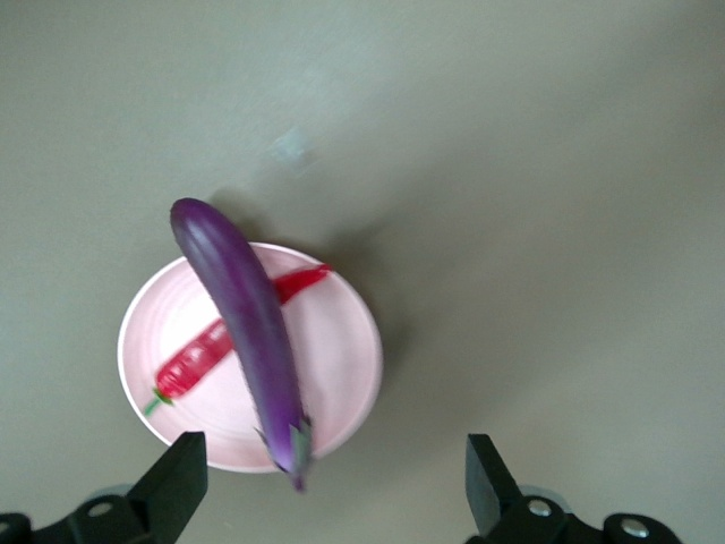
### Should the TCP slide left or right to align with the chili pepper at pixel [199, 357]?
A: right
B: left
B

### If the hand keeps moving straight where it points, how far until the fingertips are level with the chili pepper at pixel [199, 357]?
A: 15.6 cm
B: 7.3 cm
A

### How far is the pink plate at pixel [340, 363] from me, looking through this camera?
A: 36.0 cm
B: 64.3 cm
A

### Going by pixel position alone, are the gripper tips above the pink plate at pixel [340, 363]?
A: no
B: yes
A

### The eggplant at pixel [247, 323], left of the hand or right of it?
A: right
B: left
B

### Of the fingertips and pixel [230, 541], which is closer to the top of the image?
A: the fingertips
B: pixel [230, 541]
A

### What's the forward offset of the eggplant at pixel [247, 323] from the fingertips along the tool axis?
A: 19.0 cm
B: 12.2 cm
B

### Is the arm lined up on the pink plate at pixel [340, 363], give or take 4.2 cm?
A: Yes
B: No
A

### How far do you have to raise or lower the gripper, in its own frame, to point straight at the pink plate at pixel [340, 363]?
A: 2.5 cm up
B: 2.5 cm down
B

